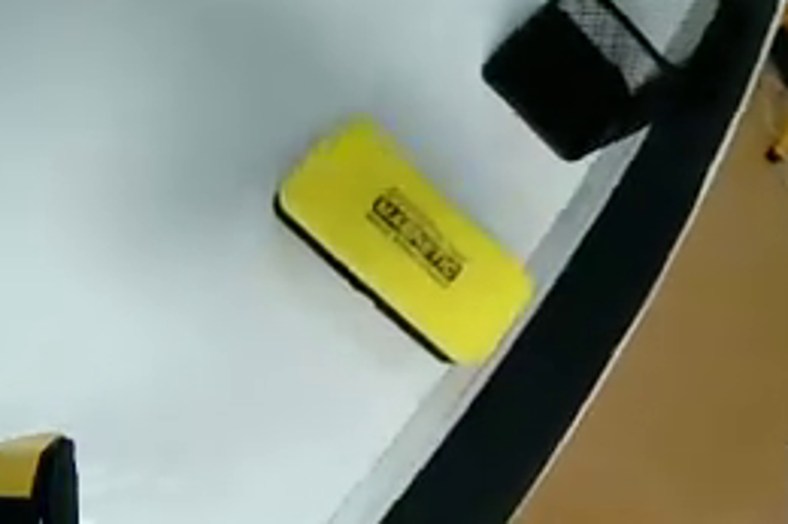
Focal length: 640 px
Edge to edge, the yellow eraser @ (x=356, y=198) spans 5.1 centimetres.
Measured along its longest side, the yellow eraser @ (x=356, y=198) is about 10.7 centimetres.
